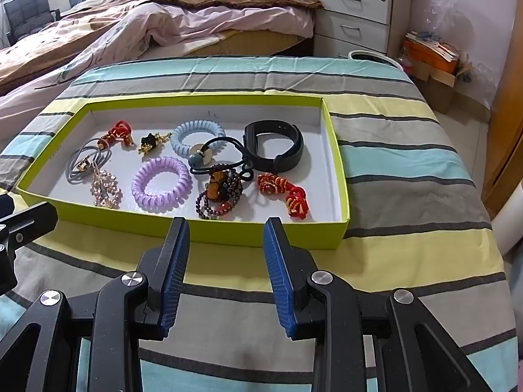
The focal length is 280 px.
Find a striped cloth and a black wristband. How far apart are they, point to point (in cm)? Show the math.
Striped cloth: pixel (227, 375), depth ~ 11.9 cm
Black wristband: pixel (284, 162), depth ~ 22.2 cm
Offset in the image plane ~ 12.7 cm
Depth offset = 22.2 - 11.9 = 10.3 cm
Total distance = sqrt(offset in the image plane**2 + depth offset**2) = sqrt(12.7**2 + 10.3**2) = 16.4 cm
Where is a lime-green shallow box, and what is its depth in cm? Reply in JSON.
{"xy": [319, 174], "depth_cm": 22.6}
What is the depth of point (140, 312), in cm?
6.9
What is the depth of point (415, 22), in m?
1.067
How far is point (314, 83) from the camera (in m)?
0.347
